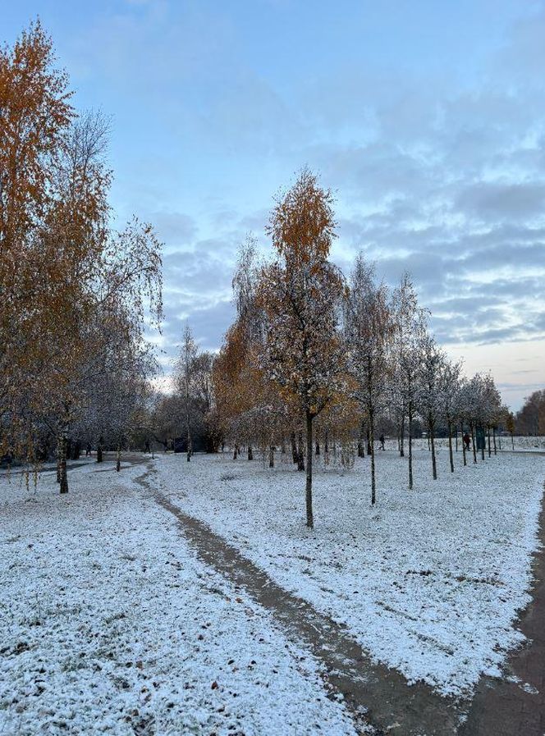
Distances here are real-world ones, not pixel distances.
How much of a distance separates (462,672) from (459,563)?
3.32 meters

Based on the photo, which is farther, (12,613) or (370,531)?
(370,531)

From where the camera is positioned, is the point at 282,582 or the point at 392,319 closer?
the point at 282,582

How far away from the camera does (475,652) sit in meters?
4.49

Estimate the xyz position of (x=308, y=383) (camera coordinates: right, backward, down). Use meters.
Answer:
(0.82, -9.65, 0.36)

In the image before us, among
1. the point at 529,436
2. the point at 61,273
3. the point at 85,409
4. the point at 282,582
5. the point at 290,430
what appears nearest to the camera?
the point at 282,582

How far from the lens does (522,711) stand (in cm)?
359

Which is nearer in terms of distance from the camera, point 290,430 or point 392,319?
point 290,430

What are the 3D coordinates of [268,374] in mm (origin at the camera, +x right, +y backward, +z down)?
(-89, -10180, 159)

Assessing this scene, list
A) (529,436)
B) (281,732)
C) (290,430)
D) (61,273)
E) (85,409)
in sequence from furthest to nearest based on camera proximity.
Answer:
(529,436) → (290,430) → (85,409) → (61,273) → (281,732)

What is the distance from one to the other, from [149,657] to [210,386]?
39.4m

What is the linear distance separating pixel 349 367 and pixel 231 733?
9701 millimetres

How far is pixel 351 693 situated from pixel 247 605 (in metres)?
2.07

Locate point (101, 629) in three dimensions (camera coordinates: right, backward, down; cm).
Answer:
(-197, -485, 302)

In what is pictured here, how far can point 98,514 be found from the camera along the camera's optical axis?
1131 cm

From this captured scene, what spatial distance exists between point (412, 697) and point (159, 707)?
2.24 m

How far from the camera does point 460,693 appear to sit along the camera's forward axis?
12.6 feet

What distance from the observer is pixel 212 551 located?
313 inches

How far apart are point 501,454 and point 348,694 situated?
3613cm

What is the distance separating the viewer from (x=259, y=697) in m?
3.68

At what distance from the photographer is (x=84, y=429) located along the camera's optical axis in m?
20.3

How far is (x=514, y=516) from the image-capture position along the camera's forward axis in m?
10.7

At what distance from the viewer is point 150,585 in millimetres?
6176
